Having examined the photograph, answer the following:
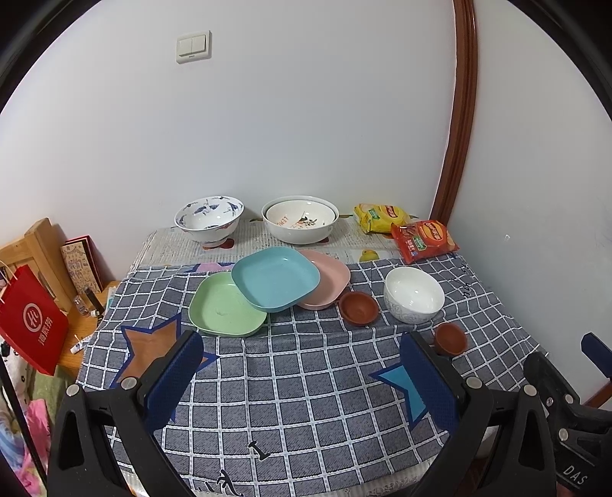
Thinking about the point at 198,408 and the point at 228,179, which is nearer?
the point at 198,408

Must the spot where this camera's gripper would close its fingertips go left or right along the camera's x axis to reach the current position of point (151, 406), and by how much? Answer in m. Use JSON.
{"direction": "left", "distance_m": 0.050}

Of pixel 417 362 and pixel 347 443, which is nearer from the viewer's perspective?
pixel 417 362

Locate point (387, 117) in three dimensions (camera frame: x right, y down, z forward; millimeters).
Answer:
(249, -434, 555)

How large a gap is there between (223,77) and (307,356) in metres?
0.65

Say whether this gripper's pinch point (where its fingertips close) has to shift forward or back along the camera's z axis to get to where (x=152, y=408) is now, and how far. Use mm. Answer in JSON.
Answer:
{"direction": "back", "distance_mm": 74}

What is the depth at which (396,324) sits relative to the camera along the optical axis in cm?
40.4

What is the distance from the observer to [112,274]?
0.69 m

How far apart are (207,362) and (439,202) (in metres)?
0.86

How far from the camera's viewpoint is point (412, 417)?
263 millimetres

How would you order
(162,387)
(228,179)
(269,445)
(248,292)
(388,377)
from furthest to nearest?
(228,179) → (248,292) → (388,377) → (269,445) → (162,387)

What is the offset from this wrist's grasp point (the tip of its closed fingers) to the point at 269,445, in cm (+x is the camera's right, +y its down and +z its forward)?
(-4.2, 19.5, 10.5)

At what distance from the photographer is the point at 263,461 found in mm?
216

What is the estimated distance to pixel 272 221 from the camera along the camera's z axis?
2.009 ft

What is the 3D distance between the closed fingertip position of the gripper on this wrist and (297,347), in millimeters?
237

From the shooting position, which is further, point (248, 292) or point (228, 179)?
point (228, 179)

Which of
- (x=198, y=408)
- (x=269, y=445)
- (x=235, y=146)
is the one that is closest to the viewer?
(x=269, y=445)

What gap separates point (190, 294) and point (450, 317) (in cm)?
52.8

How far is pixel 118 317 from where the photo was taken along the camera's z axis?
357mm

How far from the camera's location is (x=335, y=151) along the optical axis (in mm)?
605

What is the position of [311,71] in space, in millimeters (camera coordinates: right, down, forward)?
(25, -501, 451)

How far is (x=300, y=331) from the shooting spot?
37.8 centimetres

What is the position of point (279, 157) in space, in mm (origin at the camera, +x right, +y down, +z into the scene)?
(-63, -296, 590)

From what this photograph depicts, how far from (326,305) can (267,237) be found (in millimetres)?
279

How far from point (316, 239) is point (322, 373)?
0.32 metres

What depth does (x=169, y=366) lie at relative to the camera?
0.07 meters

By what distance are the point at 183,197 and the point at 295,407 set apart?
0.61 m
